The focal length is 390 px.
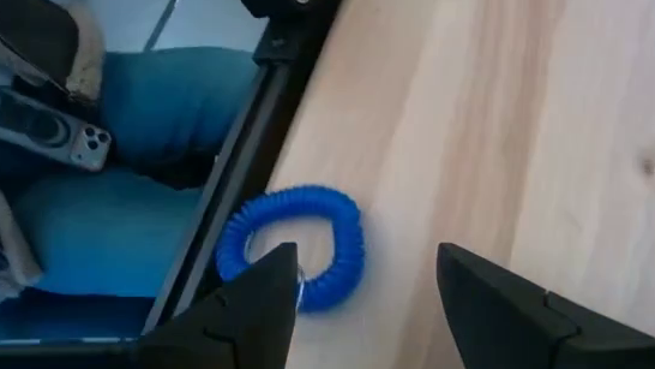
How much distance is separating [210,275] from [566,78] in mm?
144

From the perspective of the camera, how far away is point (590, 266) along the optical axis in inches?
3.98

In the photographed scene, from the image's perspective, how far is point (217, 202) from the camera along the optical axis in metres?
0.16

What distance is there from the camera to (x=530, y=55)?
13.3cm

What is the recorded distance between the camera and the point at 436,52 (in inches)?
5.96

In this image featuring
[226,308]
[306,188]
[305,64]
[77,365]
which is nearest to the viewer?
[77,365]

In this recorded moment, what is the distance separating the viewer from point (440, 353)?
109 millimetres

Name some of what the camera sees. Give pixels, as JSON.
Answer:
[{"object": "blue coiled band", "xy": [348, 247]}]

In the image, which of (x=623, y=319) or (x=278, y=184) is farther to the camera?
(x=278, y=184)

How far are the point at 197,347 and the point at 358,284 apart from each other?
0.08 meters

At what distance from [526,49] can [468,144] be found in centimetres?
4.1

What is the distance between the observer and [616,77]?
11.8cm

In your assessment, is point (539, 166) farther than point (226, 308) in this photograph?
Yes

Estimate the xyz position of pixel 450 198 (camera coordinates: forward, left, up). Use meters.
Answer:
(0.125, -0.040, -0.005)

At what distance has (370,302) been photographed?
0.405 feet

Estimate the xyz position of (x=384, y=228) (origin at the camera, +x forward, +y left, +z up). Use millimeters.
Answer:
(132, -19, -15)

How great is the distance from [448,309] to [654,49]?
0.10 m

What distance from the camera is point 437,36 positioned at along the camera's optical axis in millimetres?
154
